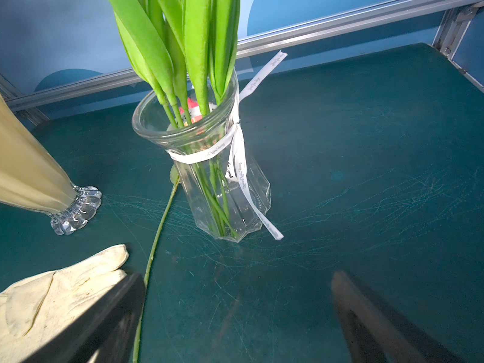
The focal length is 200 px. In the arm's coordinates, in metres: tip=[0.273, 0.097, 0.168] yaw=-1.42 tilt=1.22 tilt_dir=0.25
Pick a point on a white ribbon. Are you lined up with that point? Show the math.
White ribbon: at (237, 170)
Going straight down, the gripper lands at: (274, 335)
Offset right in the image ≈ -0.009 m
Offset up in the image ≈ 0.108 m
Image right, in the arm's axes = (cos(yaw), sin(yaw)) = (cos(-1.42), sin(-1.42)) = (0.150, -0.989)
Image up, in the arm's axes = (-sin(yaw), cos(yaw)) = (0.989, 0.150)
Move = offset right × image right + offset up × image up = -0.009 × (0.150, -0.989) + 0.108 × (0.989, 0.150) = (0.105, 0.025) m
New position = tip + move = (0.273, 0.097) + (0.105, 0.025) = (0.378, 0.122) m
Length of the move = √(0.105² + 0.025²) = 0.108 m
Lined up (within 0.02 m)? 0.108 ≥ 0.02, so no
